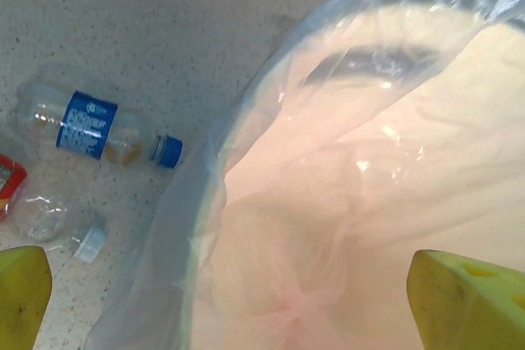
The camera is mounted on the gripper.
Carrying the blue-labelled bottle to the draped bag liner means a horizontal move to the right in the frame.
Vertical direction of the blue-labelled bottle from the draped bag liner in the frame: up
